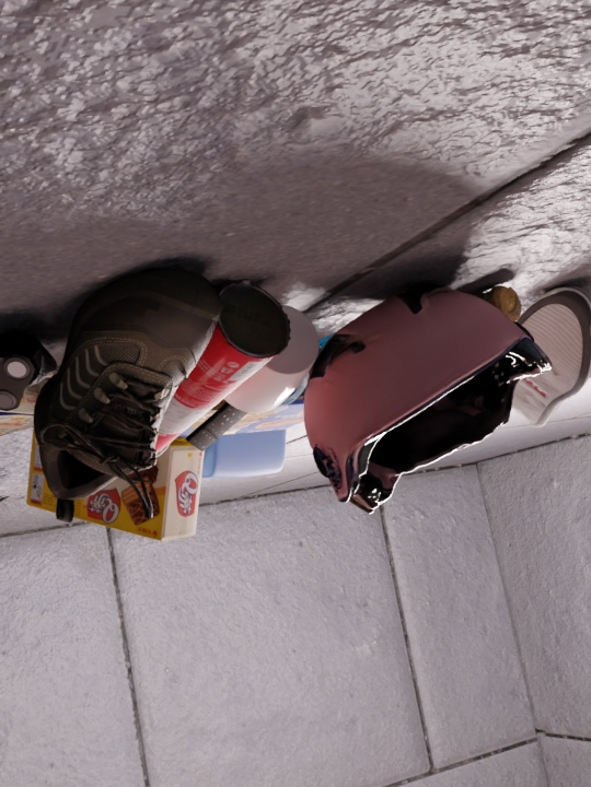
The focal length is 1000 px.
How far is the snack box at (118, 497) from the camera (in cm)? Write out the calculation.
Edge pixels: (28, 483), (200, 490)
True size parallel to the image plane ≈ 20.5 cm
Apparent size = √((200 − 28)² + (490 − 483)²) = 172 px
Depth = focal length × true size ÷ apparent size = 1000 × 20.5 ÷ 172 = 119.2 cm
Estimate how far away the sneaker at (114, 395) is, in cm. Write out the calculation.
Edge pixels: (153, 268), (68, 522)
True size parallel to the image plane ≈ 20.4 cm
Apparent size = √((153 − 68)² + (522 − 268)²) = 268 px
Depth = focal length × true size ÷ apparent size = 1000 × 20.4 ÷ 268 = 76.1 cm
